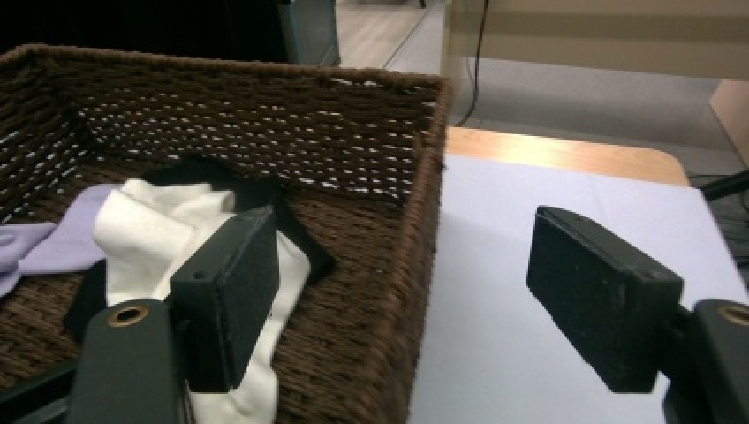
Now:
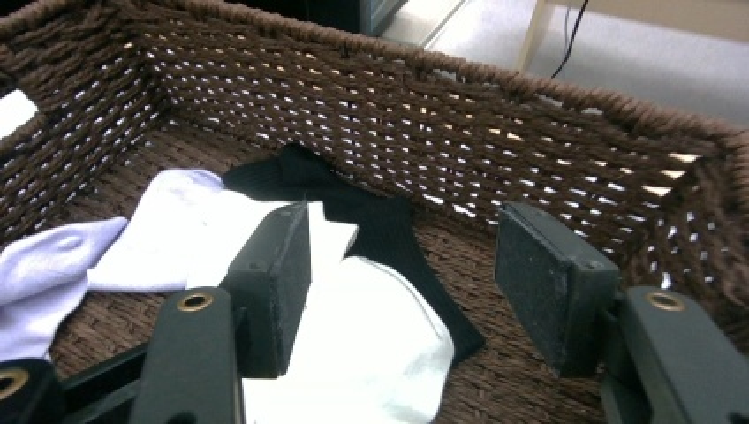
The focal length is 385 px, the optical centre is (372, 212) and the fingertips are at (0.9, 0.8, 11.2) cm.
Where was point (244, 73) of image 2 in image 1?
[148, 104]
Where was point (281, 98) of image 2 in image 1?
[180, 119]
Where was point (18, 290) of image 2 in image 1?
out of view
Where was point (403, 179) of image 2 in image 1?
[282, 169]
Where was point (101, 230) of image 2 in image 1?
[31, 230]
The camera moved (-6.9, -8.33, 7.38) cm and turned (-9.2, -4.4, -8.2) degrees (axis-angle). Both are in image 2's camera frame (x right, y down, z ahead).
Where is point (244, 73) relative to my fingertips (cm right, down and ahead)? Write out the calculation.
Match in image 1: (148, 104)
Lens distortion: small
With the camera's turn undone = (148, 104) rotated by (9.2, 4.4, 8.2) degrees = (195, 9)
Shift in y = 9 - 73 = -64 px
Pixels from centre = 9 - 212 = -203 px
Depth = (focal length * move down - pixels from centre * move ahead) / shift = (385 * (-8.33) - (-203) * 7.38) / (-64) = (-3207.05 - (-1498.14)) / (-64) = -1708.91 / (-64) = 26.7 cm
Right of the camera: about -8.9 cm
Down from the camera: about -9.8 cm
Offset = (right, down, depth) - fingertips = (-8.9, -9.8, 26.7) - (0.9, 0.8, 11.2) = (-9.8, -10.6, 15.5) cm
Is that point where the fingertips would close? no
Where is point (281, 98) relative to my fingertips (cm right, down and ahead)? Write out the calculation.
Match in image 1: (180, 119)
Lens distortion: small
With the camera's turn undone = (180, 119) rotated by (9.2, 4.4, 8.2) degrees = (225, 29)
Shift in y = 29 - 98 = -69 px
Pixels from centre = 29 - 212 = -183 px
Depth = (focal length * move down - pixels from centre * move ahead) / shift = (385 * (-8.33) - (-183) * 7.38) / (-69) = (-3207.05 - (-1350.54)) / (-69) = -1856.51 / (-69) = 26.9 cm
Right of the camera = (x - centre x) * depth / focal length = (281 - 372) * 26.9 / 385 = -6.4 cm
Down from the camera = (y - centre y) * depth / focal length = (98 - 212) * 26.9 / 385 = -8.0 cm
Offset = (right, down, depth) - fingertips = (-6.4, -8.0, 26.9) - (0.9, 0.8, 11.2) = (-7.3, -8.8, 15.7) cm
Is that point where the fingertips would close? no
